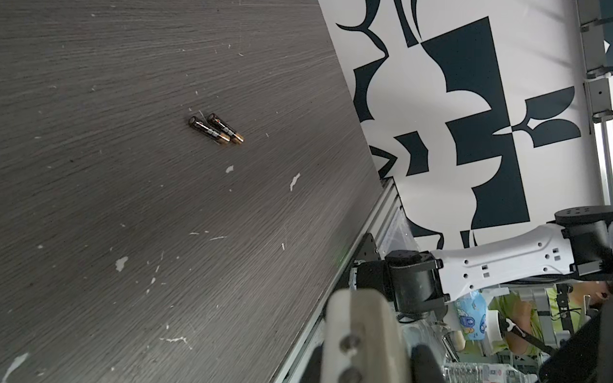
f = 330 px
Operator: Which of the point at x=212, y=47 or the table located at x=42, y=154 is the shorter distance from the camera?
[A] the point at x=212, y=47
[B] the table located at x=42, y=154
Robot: B
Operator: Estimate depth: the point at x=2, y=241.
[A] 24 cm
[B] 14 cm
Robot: A
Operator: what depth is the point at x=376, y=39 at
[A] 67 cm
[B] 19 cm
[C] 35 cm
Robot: A
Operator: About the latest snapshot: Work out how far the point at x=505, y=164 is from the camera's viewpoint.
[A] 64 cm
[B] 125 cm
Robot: A
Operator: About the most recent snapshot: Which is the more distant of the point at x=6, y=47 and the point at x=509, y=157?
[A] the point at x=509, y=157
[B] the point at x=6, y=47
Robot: A
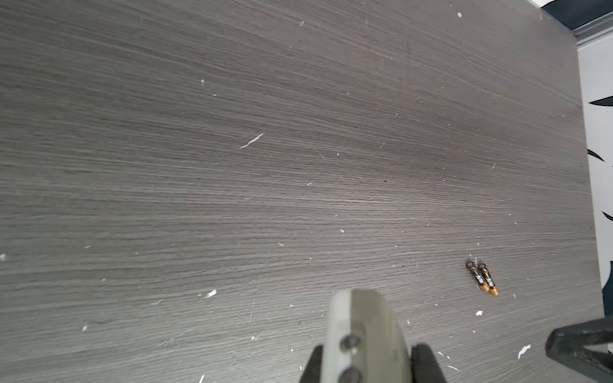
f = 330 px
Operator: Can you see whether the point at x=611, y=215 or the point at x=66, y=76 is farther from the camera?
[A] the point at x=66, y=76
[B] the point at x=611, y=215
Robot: B
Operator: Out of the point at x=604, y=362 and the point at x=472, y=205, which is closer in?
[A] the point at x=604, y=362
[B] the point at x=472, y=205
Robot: A
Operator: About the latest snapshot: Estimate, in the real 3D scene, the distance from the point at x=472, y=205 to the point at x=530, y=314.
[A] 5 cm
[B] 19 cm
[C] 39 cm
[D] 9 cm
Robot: B
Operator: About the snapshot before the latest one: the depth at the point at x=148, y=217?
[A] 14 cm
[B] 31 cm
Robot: B
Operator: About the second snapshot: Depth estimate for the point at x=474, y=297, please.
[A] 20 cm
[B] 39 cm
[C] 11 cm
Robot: B
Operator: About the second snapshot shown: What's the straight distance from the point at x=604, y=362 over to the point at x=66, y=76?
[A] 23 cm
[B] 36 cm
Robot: B
